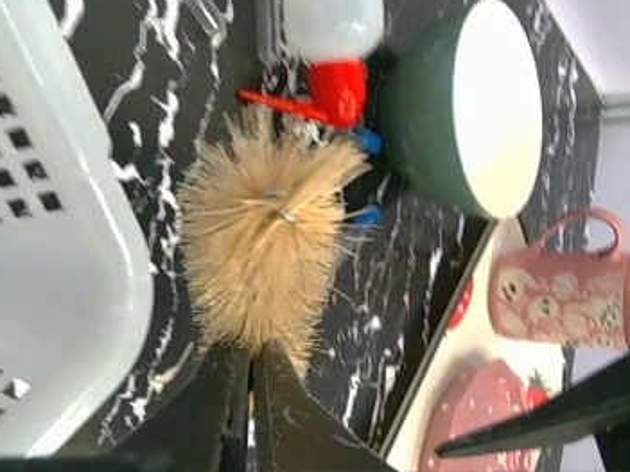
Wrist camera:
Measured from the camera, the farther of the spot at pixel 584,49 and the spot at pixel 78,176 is the spot at pixel 584,49.
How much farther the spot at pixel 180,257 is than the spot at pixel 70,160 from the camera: one hundred sixty-nine millimetres.
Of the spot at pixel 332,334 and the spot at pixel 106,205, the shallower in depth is the spot at pixel 106,205.
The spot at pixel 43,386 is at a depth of one hundred ninety-five millimetres.
